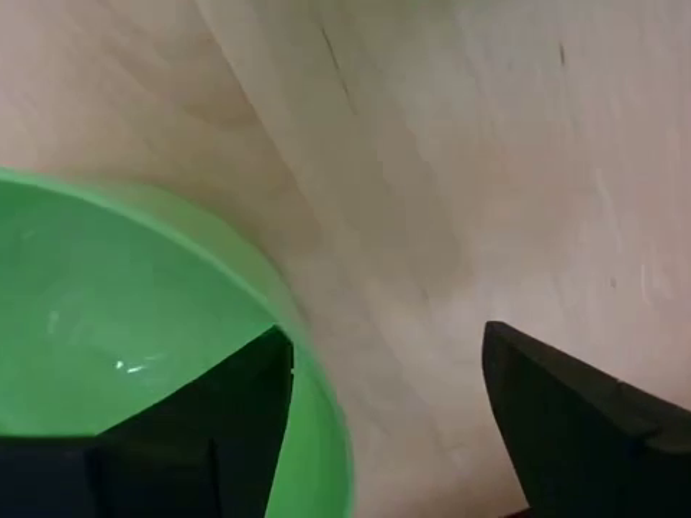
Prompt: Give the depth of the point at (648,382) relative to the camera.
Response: 0.136 metres

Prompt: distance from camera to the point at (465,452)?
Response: 0.142 metres

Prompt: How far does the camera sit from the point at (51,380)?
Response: 0.130 metres

